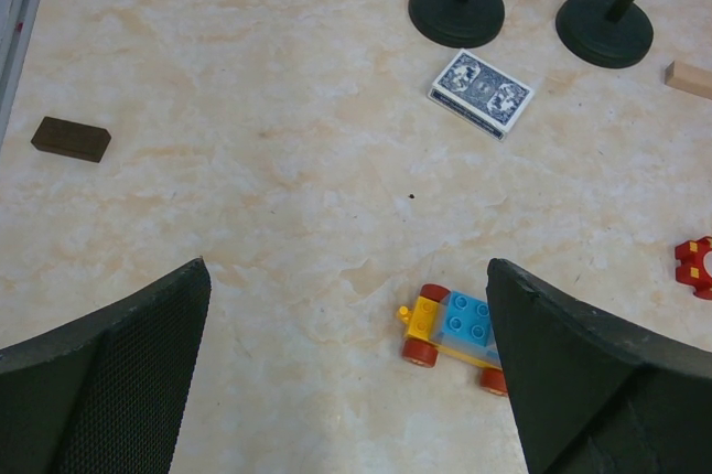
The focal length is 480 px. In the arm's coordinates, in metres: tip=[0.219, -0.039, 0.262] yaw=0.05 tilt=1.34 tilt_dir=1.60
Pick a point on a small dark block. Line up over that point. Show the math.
Small dark block: pixel (66, 138)
Spot straight below the gripper: (326, 379)
Offset right in the image ≈ -0.240 m
Offset up in the image ≈ 0.200 m
Image right, in the arm's axes = (cos(yaw), sin(yaw)) = (cos(0.05), sin(0.05)) = (0.999, 0.050)
Image up, in the arm's axes = (-sin(yaw), cos(yaw)) = (-0.050, 0.999)
Move = offset right × image right + offset up × image up = -0.240 × (0.999, 0.050) + 0.200 × (-0.050, 0.999) = (-0.250, 0.188) m
Goal = tip + move = (0.219, -0.039) + (-0.250, 0.188) = (-0.031, 0.149) m
Length of the move = √((-0.250)² + 0.188²) = 0.313 m
Lined up to begin with (within 0.02 m)? 0.313 ≥ 0.02, so no
